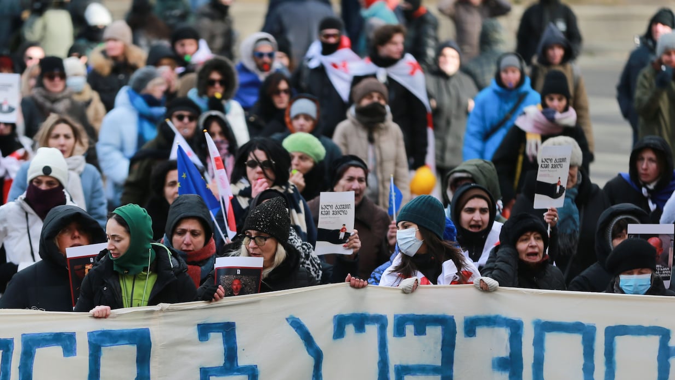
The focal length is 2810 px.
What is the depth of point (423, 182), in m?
21.41
